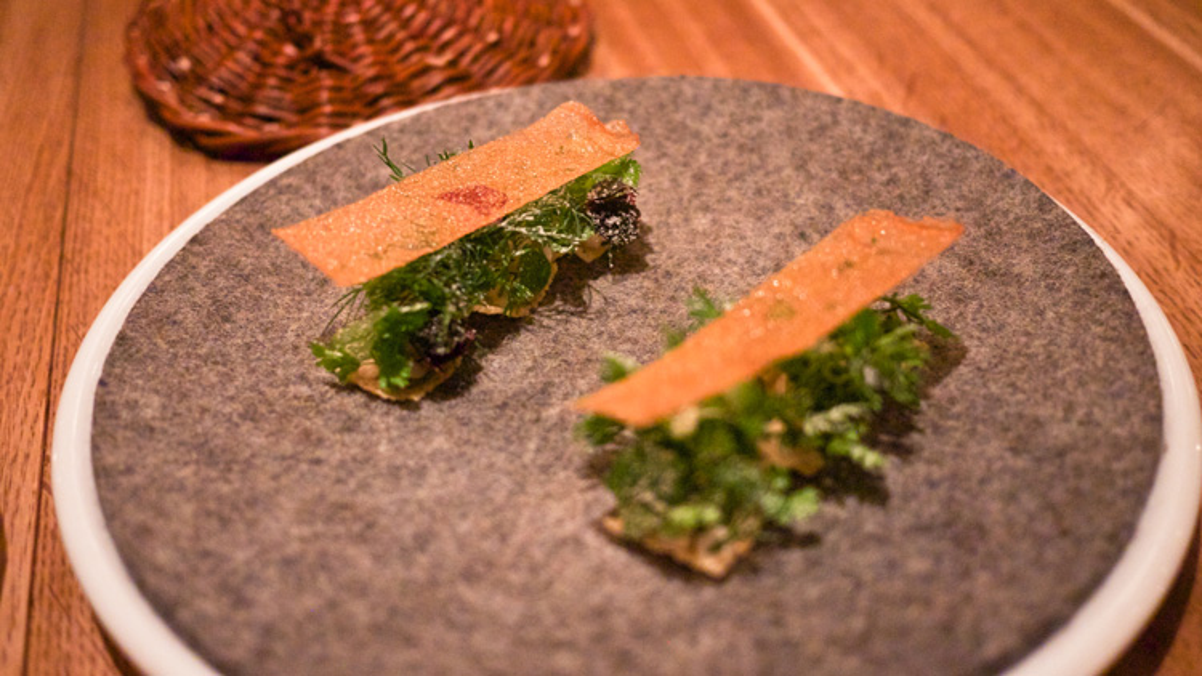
length of the appetizer located at column 765, row 394:
8.7 centimeters
d(the appetizer located at column 765, row 394, the golden crisp strip located at column 779, row 314):
1.7 centimeters
